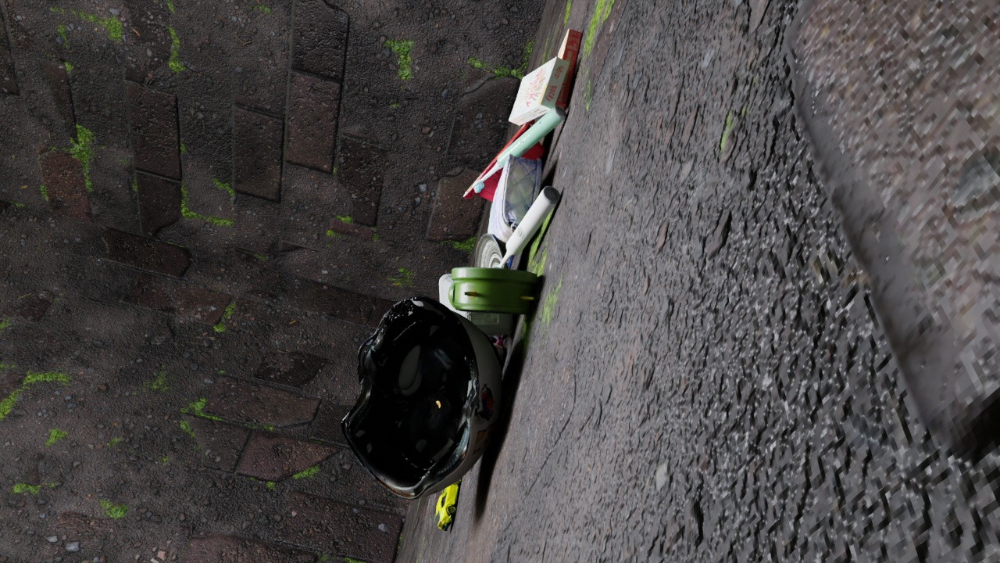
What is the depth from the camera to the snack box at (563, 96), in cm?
123.4
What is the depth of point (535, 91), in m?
1.20
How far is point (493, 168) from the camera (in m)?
1.30
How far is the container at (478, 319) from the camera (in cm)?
112.7
